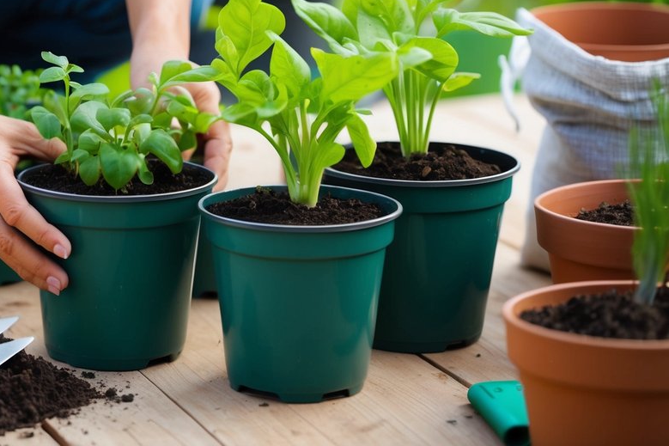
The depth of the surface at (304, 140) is 1.188 metres.
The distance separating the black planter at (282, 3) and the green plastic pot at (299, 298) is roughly 0.947 metres.
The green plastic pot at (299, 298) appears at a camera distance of 1.157 metres.
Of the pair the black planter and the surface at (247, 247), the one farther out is the black planter.
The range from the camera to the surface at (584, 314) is 1.078 metres.
